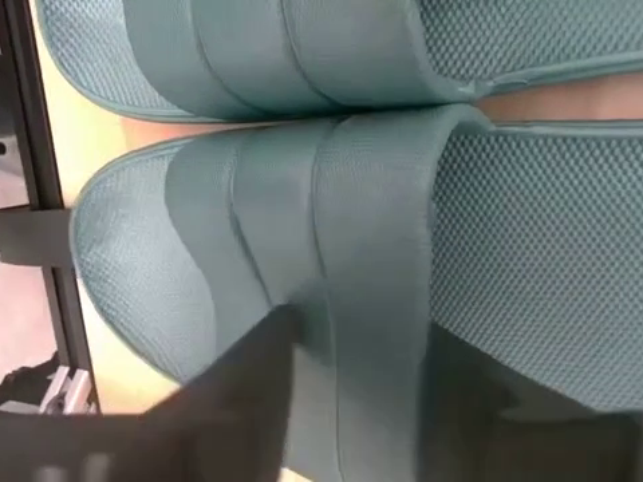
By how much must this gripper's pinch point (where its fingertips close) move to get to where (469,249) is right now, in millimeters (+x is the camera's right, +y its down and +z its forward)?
(33, -17, 5)

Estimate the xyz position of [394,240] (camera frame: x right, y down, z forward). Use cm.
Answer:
(1.3, 0.0, 8.1)

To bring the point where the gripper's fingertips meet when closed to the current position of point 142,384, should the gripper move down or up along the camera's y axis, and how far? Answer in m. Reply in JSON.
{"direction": "down", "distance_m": 0.048}

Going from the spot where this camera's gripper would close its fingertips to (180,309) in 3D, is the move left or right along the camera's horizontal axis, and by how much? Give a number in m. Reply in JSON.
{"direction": "left", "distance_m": 0.051}

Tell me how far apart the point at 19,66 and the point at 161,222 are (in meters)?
0.118

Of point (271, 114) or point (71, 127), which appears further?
point (71, 127)

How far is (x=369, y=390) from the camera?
96 mm

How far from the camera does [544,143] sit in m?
0.103

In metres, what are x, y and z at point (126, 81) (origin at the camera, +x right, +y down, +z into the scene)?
(-0.060, -0.049, 0.129)

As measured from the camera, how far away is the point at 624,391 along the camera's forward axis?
4.45 inches

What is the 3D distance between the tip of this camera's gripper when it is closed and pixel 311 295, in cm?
1.8

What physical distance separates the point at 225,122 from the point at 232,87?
0.030m

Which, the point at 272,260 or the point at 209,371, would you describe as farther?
the point at 272,260

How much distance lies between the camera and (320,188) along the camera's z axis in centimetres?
8.7

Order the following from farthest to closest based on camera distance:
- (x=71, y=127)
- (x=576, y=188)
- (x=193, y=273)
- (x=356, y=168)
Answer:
(x=71, y=127) > (x=193, y=273) > (x=576, y=188) > (x=356, y=168)

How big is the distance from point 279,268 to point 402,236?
0.105 ft

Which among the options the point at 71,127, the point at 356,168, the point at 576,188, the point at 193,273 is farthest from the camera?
the point at 71,127

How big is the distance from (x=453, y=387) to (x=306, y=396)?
4.6 cm

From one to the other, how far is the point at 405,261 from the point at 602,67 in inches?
2.61

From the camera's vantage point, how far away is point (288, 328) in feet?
0.300

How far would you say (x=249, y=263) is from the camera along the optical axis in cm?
10.6

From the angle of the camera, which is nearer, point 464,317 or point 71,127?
point 464,317

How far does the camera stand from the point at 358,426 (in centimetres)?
10.2

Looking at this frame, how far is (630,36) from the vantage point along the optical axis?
0.096m

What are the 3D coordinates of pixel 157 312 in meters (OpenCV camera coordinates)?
(-0.054, 0.023, 0.139)

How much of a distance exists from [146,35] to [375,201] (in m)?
0.069

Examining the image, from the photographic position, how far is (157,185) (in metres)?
0.123
